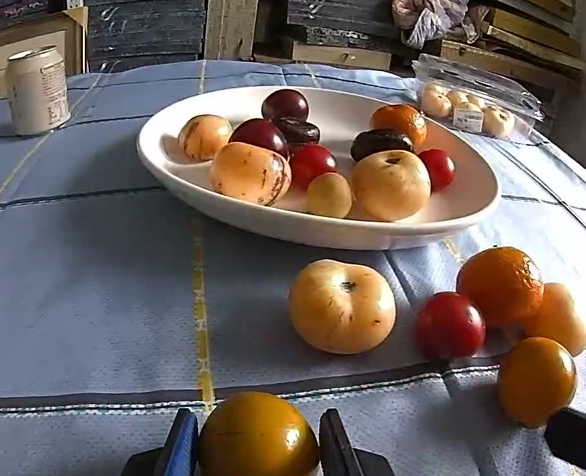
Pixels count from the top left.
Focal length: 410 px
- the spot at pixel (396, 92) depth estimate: 56.5 cm.
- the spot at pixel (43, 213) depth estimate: 23.6 cm.
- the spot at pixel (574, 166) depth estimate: 47.8 cm.
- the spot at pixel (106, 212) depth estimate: 23.9 cm.
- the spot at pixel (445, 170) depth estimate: 28.1 cm.
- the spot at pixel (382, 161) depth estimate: 23.1 cm.
